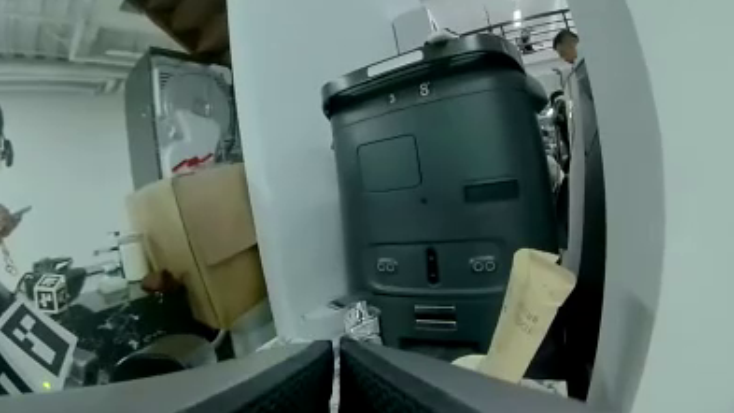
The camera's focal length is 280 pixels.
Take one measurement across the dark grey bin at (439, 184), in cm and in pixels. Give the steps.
Real span ≈ 50.7 cm
Edge pixels: (340, 212), (549, 183)
Span in the image = sqrt((549 - 340)^2 + (212 - 183)^2) = 211 px
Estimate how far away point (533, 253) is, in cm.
22.9
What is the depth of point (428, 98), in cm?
58.2
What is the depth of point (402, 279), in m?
0.665
